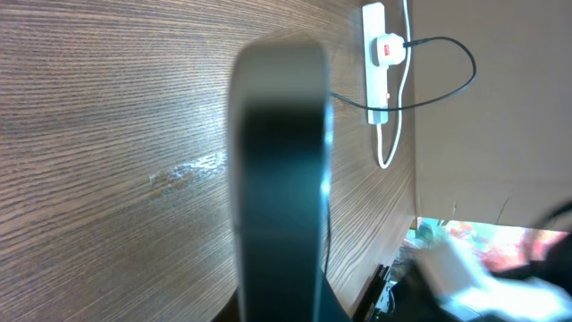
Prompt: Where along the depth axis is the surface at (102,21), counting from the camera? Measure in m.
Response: 0.164 m

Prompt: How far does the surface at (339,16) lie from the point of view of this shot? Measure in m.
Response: 0.418 m

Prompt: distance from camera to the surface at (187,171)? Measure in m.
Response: 0.213 m

